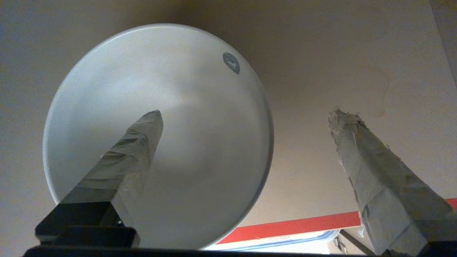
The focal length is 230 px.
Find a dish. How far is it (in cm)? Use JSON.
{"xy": [200, 143], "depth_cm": 16.1}
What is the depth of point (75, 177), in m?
0.12
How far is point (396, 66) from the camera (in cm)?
17.2
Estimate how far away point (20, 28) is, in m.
0.20
